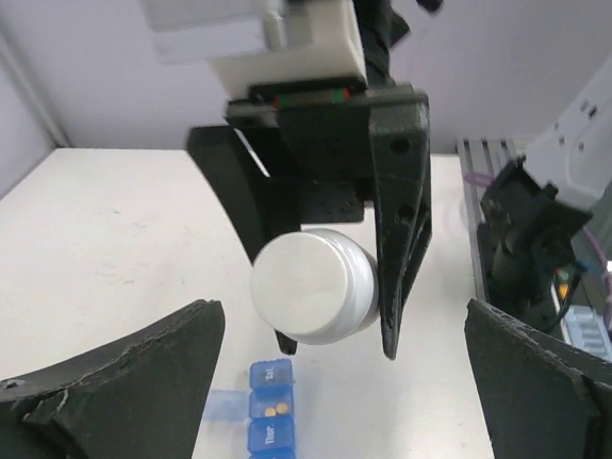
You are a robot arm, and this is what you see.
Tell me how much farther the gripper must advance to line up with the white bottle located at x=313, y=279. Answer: About 0.014 metres.
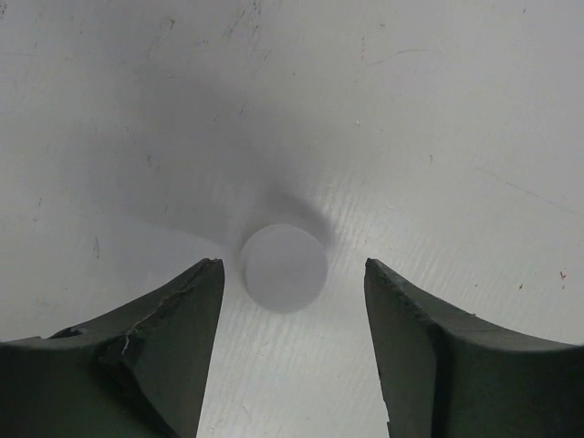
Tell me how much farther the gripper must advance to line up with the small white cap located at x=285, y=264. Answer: About 0.013 metres.
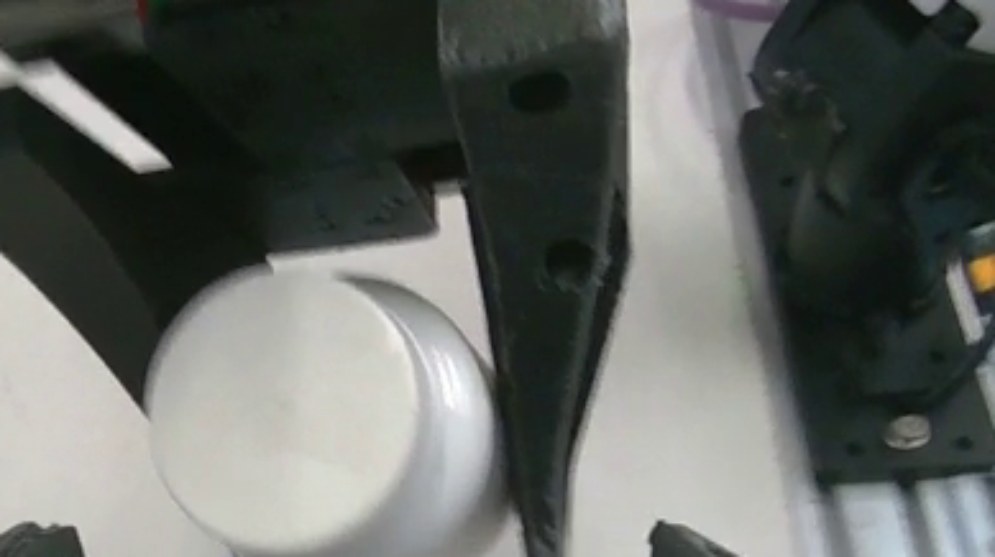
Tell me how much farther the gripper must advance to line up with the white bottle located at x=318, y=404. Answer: About 0.008 metres.
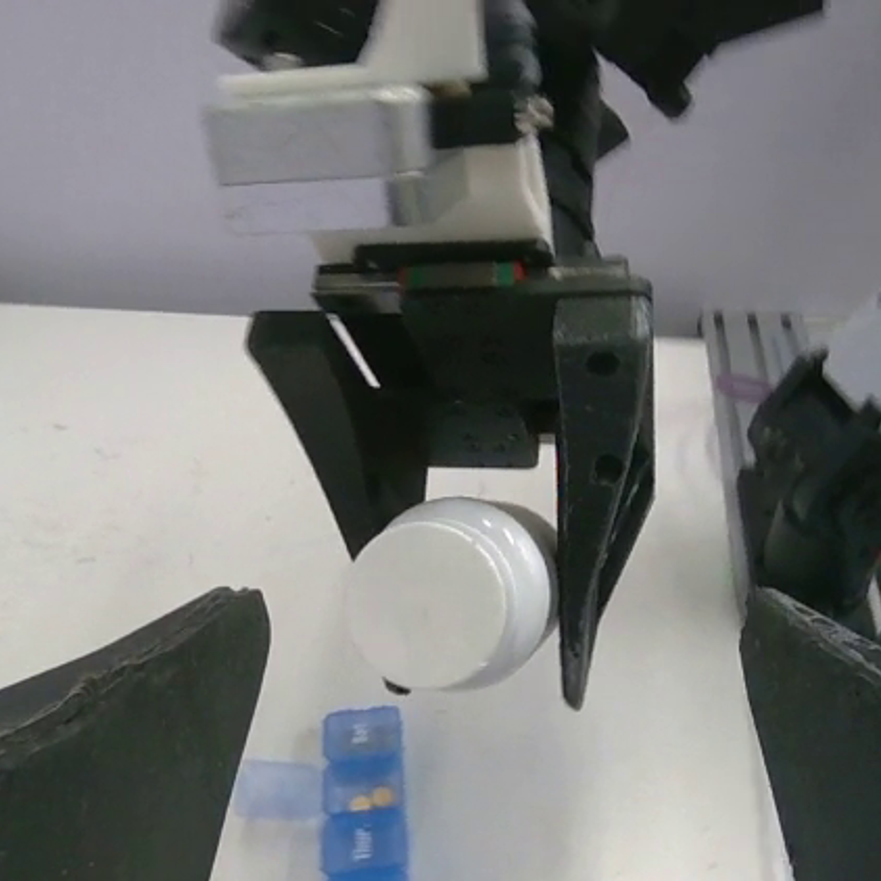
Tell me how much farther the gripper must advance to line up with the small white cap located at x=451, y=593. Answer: About 0.022 metres.
